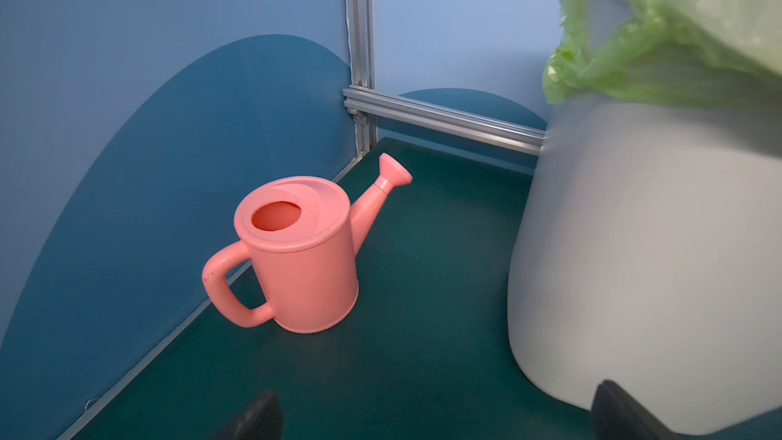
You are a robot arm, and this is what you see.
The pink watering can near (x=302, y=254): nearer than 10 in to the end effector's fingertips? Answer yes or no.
Yes

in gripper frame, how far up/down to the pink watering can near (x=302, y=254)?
1.7 in down

